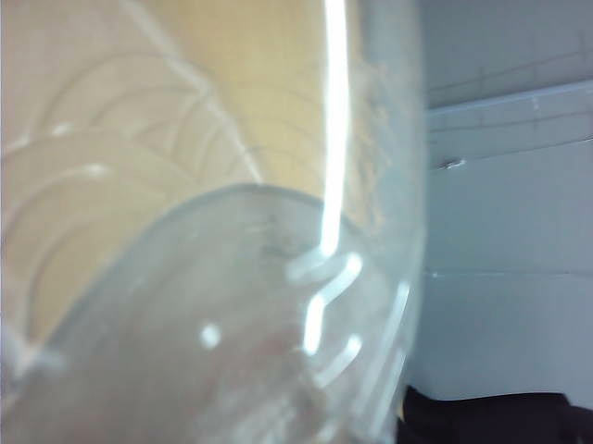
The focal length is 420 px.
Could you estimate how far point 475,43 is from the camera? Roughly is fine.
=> About 1.5 m
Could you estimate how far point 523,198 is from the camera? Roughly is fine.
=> About 1.5 m
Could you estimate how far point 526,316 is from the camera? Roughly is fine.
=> About 1.5 m
